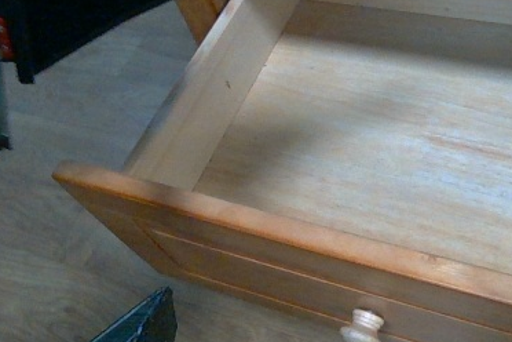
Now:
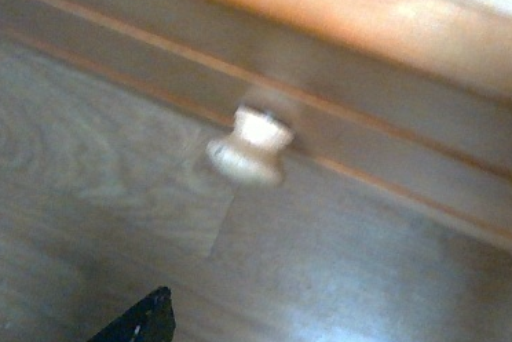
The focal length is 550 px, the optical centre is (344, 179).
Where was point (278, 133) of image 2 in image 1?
[378, 320]
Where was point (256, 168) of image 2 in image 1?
[370, 340]
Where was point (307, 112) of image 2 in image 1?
[391, 306]
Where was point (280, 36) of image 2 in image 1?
[394, 278]
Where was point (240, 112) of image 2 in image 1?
[356, 311]
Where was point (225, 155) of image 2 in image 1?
[353, 334]
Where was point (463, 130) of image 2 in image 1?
[471, 309]
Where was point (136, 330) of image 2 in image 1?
on the gripper
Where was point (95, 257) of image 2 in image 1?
out of view
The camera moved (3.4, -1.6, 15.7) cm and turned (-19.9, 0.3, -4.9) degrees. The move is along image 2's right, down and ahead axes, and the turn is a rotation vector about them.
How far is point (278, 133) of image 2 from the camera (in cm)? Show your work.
In image 1: (378, 320)
Lens distortion: small
With the camera's turn undone = (378, 320) rotated by (19.9, -0.3, 4.9) degrees = (370, 128)
Disparity in x = 370 - 278 = 92 px
Pixels from centre = 370 - 344 = 26 px
Depth = (focal length * move right - pixels from centre * move ahead) / disparity = (550 * 3.4 - 26 * 15.7) / 92 = (1870 - 408.2) / 92 = 1461.8 / 92 = 15.9 cm
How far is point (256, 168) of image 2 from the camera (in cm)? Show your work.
In image 1: (370, 340)
Lens distortion: small
With the camera's turn undone = (370, 340) rotated by (19.9, -0.3, 4.9) degrees = (361, 146)
Disparity in x = 361 - 256 = 105 px
Pixels from centre = 361 - 344 = 17 px
Depth = (focal length * move right - pixels from centre * move ahead) / disparity = (550 * 3.4 - 17 * 15.7) / 105 = (1870 - 266.9) / 105 = 1603.1 / 105 = 15.3 cm
